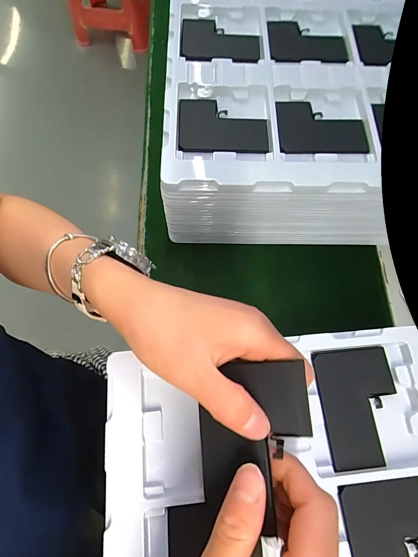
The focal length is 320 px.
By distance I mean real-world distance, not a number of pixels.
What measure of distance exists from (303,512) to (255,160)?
27.4 centimetres

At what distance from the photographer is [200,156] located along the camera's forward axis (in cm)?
30.7

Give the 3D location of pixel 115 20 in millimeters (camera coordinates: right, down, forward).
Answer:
(-443, -1228, 1509)

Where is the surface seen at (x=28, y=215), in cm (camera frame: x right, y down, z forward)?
(-16.9, -5.9, 29.6)

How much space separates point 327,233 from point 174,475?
0.294 meters

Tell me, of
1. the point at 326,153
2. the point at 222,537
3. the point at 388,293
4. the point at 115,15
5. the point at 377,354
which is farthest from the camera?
the point at 115,15

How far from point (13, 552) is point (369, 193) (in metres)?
0.392

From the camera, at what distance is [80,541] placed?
306 mm

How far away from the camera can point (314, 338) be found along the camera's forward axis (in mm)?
277

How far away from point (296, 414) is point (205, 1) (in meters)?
0.463

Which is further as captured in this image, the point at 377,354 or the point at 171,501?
the point at 377,354

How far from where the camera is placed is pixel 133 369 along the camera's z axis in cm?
25.9

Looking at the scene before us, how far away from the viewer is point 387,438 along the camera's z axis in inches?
10.15

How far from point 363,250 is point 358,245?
0.010 m

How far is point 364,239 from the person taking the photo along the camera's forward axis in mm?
394

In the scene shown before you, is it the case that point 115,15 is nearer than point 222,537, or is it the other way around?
point 222,537

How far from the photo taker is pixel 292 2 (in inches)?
15.24

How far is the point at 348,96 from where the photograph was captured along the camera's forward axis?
337 millimetres

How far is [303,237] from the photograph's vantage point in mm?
385

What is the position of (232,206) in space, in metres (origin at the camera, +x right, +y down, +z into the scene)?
(0.024, -0.073, 0.322)

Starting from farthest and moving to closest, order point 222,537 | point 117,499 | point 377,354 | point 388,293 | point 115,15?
1. point 115,15
2. point 388,293
3. point 377,354
4. point 117,499
5. point 222,537

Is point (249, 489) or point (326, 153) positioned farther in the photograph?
point (326, 153)

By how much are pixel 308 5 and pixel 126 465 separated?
53.7cm
